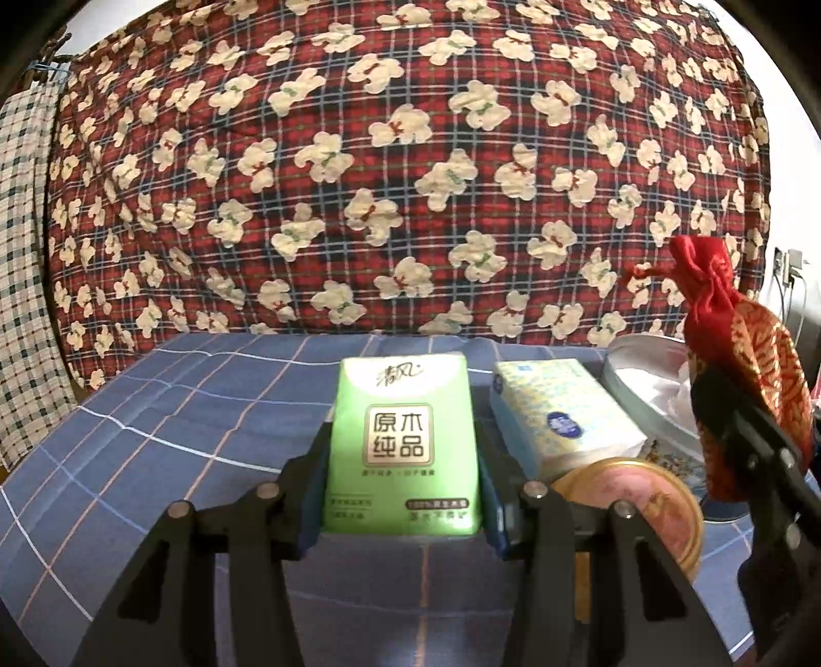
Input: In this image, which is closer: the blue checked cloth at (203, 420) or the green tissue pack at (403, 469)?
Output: Checking the blue checked cloth at (203, 420) against the green tissue pack at (403, 469), the one with less depth is the green tissue pack.
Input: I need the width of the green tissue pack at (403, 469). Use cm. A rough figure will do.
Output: The green tissue pack at (403, 469) is roughly 5 centimeters across.
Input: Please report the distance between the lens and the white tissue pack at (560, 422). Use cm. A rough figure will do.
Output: Measured from the camera, the white tissue pack at (560, 422) is 19 centimeters away.
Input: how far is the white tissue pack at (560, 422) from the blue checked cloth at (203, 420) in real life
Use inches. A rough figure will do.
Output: The distance separating the blue checked cloth at (203, 420) and the white tissue pack at (560, 422) is roughly 13 inches.
